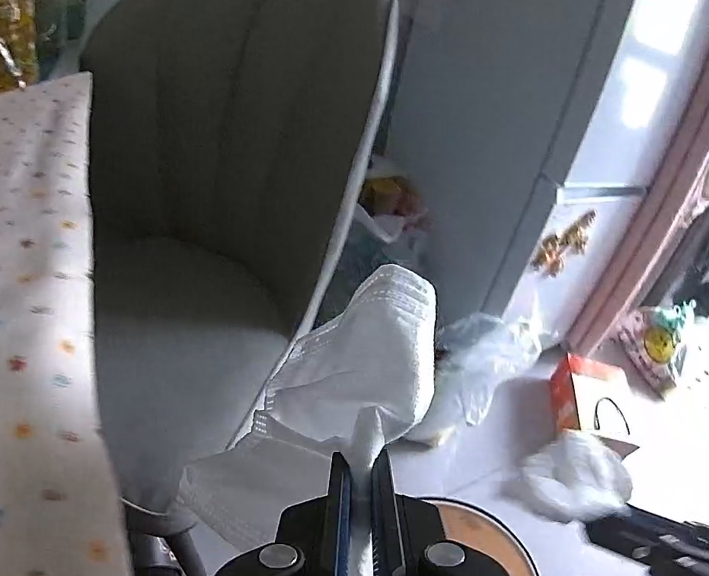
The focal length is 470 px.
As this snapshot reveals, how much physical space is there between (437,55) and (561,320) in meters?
0.76

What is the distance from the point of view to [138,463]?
0.42 meters

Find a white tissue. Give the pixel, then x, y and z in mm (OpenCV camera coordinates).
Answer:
(356, 348), at (0, 19, 148)

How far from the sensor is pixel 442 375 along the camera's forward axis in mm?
917

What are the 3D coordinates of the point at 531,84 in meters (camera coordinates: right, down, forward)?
(0.329, -0.392, 0.782)

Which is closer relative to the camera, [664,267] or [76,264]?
[76,264]

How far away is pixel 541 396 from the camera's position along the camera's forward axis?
1182 millimetres

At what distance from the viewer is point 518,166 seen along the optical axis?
86.3 cm

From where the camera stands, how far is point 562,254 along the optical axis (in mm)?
949

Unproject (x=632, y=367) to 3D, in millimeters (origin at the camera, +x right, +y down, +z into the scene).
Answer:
(909, 236, 1320)

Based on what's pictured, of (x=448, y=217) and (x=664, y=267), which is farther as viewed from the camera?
(x=664, y=267)

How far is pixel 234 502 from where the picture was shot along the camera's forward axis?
146mm

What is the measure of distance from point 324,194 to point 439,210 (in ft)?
2.00

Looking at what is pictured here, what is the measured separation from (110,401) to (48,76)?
41.4 cm

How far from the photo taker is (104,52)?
0.56m

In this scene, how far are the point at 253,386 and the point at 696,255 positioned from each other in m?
1.64

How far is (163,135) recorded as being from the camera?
0.63m

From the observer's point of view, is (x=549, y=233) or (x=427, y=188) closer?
(x=549, y=233)
